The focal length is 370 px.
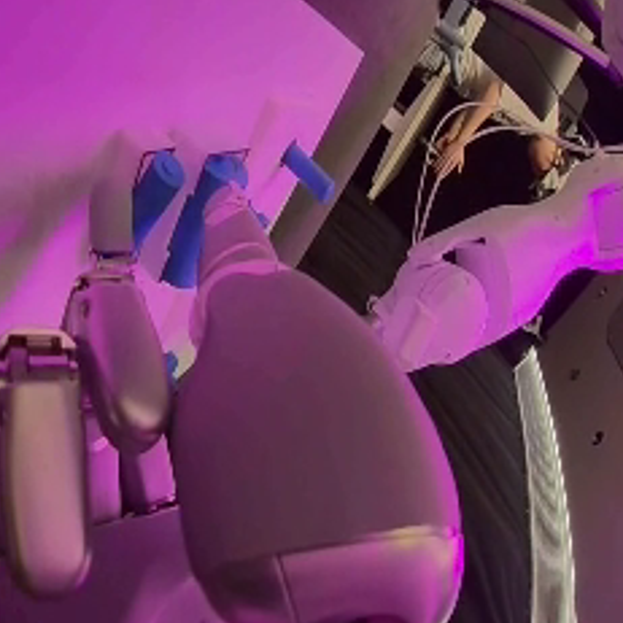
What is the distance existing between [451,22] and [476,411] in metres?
1.647

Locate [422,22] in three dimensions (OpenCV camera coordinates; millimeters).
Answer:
(191, -333, 492)

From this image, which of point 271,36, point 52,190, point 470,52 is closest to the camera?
point 52,190

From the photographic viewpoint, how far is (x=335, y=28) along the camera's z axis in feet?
0.764

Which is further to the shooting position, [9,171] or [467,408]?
[467,408]

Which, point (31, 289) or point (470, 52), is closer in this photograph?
point (31, 289)

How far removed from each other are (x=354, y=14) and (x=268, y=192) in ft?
0.437

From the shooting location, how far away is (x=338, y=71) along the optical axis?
285 millimetres

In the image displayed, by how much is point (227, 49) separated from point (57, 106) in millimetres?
84

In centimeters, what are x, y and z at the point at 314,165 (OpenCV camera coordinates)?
(0.5, -8.4, 26.3)

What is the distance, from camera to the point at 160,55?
109 mm

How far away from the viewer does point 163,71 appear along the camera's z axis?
0.115m

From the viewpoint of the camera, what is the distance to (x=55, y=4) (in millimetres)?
63

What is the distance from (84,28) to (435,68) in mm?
1770

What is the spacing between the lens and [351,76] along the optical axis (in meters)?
0.328

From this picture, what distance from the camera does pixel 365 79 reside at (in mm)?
384

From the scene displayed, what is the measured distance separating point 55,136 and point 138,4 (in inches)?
1.71

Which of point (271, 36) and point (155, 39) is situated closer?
point (155, 39)

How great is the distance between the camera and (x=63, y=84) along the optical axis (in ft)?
0.261

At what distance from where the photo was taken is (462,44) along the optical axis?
1156mm

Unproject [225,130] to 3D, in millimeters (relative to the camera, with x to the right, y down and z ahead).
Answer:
(-42, -77, 180)

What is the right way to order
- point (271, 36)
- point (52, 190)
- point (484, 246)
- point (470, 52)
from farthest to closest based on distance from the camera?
point (470, 52)
point (484, 246)
point (271, 36)
point (52, 190)

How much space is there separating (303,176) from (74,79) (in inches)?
7.64
